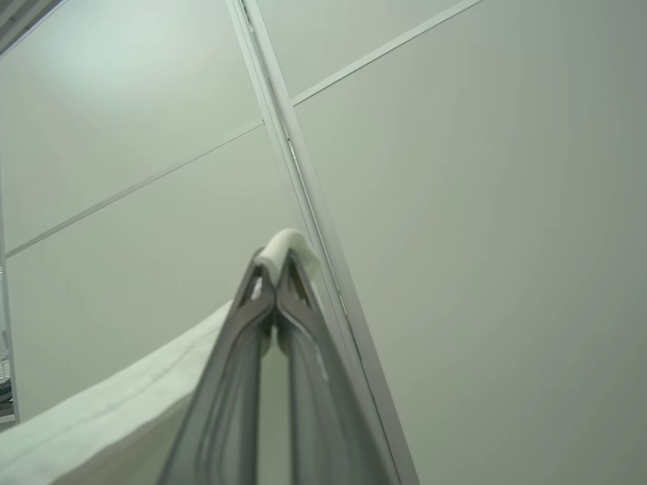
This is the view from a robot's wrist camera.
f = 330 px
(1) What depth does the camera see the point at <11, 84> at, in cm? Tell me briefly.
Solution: Roughly 84.9 centimeters.
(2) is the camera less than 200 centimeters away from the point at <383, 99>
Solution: Yep.
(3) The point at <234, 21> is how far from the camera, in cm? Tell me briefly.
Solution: The point at <234, 21> sits about 78.0 centimeters away.
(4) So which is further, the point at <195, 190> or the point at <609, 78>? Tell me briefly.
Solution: It's the point at <195, 190>.
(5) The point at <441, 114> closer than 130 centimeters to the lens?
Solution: Yep.
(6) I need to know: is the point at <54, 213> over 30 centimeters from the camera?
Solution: Yep.
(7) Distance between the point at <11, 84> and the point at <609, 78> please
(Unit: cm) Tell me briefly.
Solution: I'd say 144.8 centimeters.
